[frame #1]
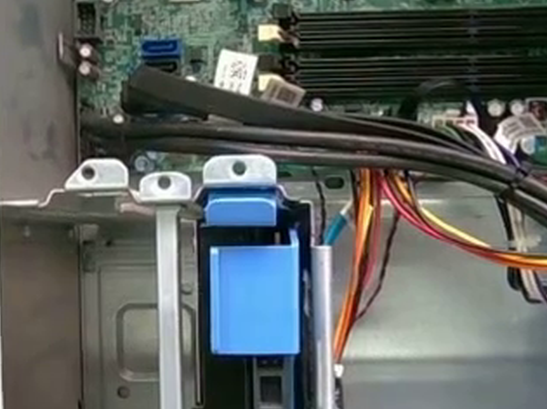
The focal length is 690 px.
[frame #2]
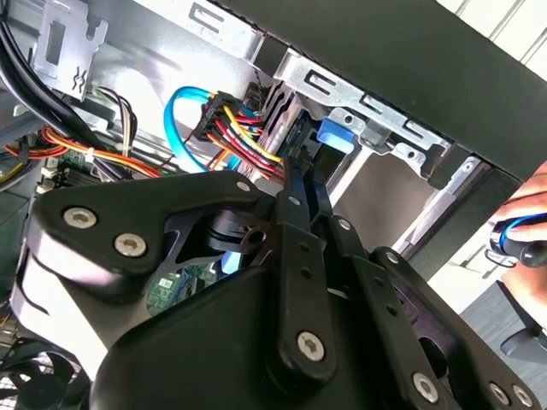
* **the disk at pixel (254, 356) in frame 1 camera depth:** 163 millimeters.
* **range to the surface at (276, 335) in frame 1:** 161 millimeters.
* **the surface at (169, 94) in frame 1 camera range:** 243 millimeters.
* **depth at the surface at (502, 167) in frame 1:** 245 millimeters.
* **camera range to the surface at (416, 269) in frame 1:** 321 millimeters.
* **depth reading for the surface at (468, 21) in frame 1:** 305 millimeters.
